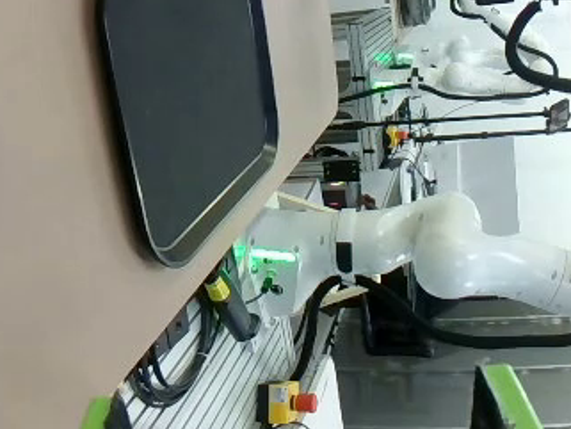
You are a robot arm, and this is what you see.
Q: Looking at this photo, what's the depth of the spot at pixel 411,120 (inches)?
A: 100.4 inches
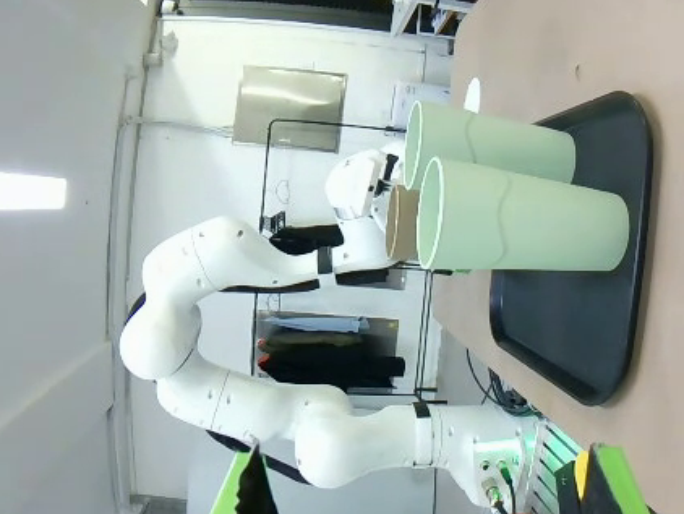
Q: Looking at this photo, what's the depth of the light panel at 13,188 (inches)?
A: 103.3 inches
